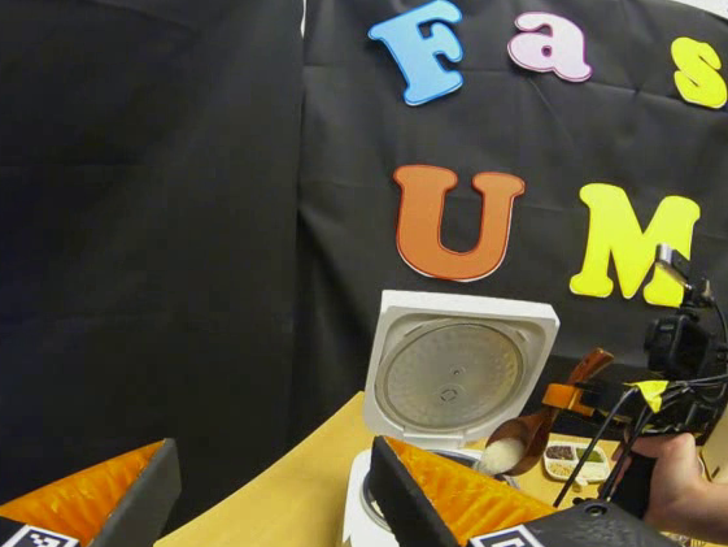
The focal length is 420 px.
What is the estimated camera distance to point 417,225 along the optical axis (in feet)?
3.192

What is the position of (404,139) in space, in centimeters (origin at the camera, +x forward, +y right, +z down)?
(97.0, 10.8, -37.0)

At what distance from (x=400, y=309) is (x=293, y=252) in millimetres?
627

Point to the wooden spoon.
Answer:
[524,430]

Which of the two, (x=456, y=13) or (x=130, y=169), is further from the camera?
(x=456, y=13)

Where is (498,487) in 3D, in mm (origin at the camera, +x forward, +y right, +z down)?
(106, 44, 73)

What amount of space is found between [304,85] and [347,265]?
0.559m

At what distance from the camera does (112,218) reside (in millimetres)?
613

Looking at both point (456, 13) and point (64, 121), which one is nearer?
point (64, 121)

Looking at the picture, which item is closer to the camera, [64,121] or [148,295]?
[64,121]

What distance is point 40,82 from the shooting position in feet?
1.439

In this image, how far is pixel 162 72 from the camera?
63.6 cm

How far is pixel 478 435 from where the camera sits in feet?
1.733

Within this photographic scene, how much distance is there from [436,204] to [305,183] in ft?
1.104

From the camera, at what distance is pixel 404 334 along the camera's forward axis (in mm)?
468

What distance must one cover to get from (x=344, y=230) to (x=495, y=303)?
0.606 metres

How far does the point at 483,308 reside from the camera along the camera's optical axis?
45.4cm

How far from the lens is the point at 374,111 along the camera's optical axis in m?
0.985
